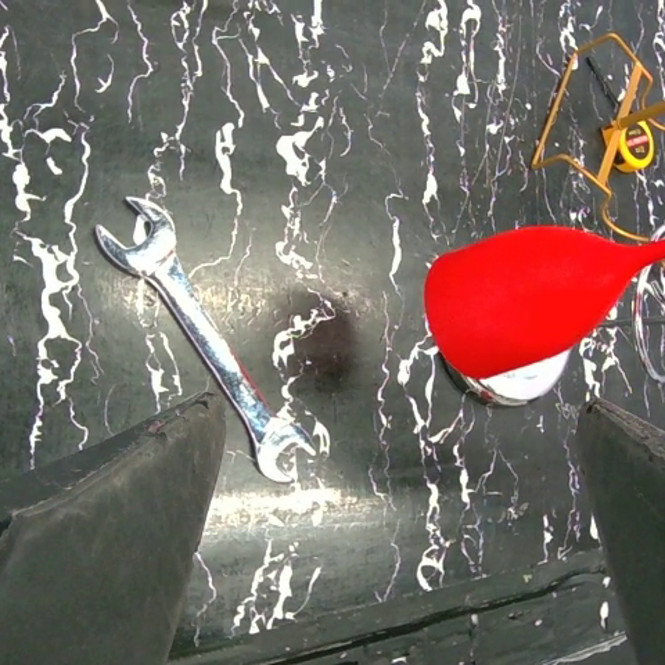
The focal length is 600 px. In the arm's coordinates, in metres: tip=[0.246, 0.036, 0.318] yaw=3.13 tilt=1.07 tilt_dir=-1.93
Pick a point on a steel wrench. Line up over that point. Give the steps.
Steel wrench: at (151, 262)
Going straight down, the gripper lands at: (167, 401)
Gap right in the picture ≈ -0.015 m
Gap up in the picture ≈ 0.093 m
Picture right, in the arm's axes = (cos(yaw), sin(yaw)) = (cos(3.13), sin(3.13)) = (-1.000, 0.012)
Picture up, in the arm's axes = (-sin(yaw), cos(yaw)) = (-0.012, -1.000)
Move = gap right × picture right + gap up × picture up = -0.015 × (-1.000, 0.012) + 0.093 × (-0.012, -1.000) = (0.014, -0.093) m
New position = tip + move = (0.246, 0.036) + (0.014, -0.093) = (0.260, -0.057) m
Distance to move = √(0.014² + (-0.093)²) = 0.094 m
Lined up before moving (within 0.02 m)? 0.094 ≥ 0.02, so no
